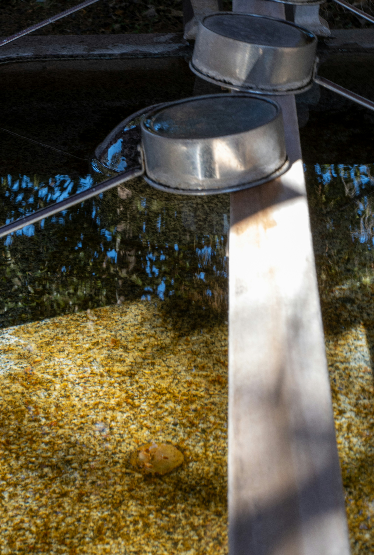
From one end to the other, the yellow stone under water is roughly 1.5 in.
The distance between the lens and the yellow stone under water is 18.5 in.
